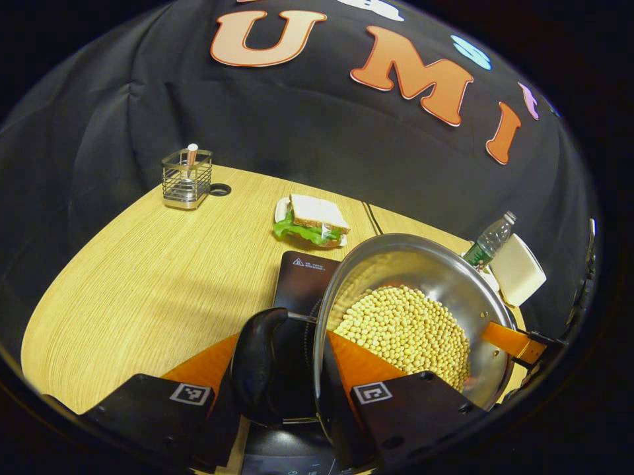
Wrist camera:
1. depth from camera for the cooktop at 305,277
No need to be exact. Say it as you would aloud.
Twenty-four centimetres.
2. Range to the point at 383,201? No need to be exact. Say it as you would aloud.
Sixty-eight centimetres.
3. Would the point at 372,336 be farther from the viewpoint than the point at 416,279?
No.
4. What depth does the camera see the point at 181,216 at? No need to be exact. Say it as you would aloud.
Thirty-two centimetres.
5. Depth ordering question: the point at 320,349 in front of the point at 429,328 relative to the camera?
Yes.
6. Now find how far the cooktop at 305,277 is from the point at 446,163. No need to be exact. Say it as you would aloud.
Sixty-five centimetres.
7. Compute the depth of the point at 446,163 in camera coordinates. No need to be exact. Say it as you would aloud.
Fifty-seven centimetres.
